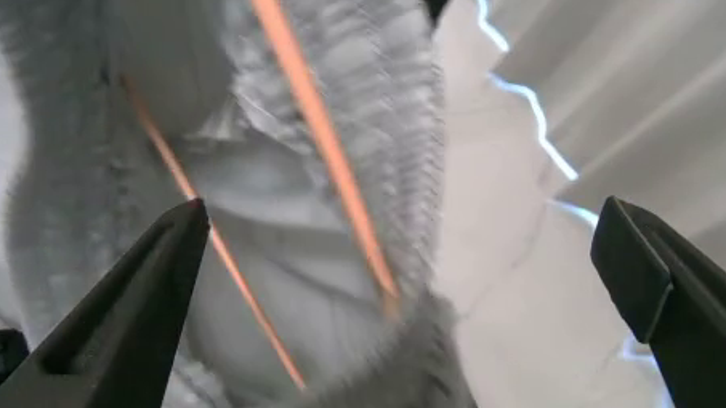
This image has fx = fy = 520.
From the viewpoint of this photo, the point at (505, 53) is 4.7 ft away.
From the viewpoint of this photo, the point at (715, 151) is 3.4 ft away.
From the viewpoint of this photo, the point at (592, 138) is 4.4 ft away.
